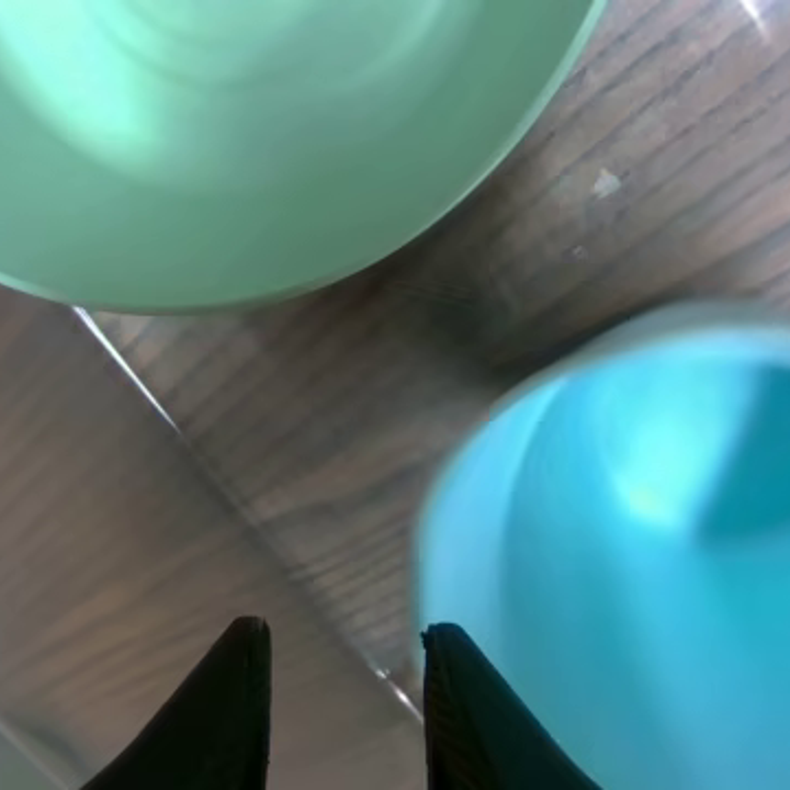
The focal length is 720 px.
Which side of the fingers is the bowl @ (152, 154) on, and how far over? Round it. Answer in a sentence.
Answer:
The horizontal offset in the image from the tool tip to the bowl @ (152, 154) is 4 cm to the left.
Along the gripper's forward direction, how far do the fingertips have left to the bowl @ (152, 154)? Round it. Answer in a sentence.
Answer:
Along the gripper's pointing direction, the bowl @ (152, 154) lies ahead of the fingertips by 7 cm.
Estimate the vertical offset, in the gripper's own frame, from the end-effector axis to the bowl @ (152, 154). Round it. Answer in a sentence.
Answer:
In the end effector frame, the vertical misalignment between the approach axis and the bowl @ (152, 154) is 5 cm up.
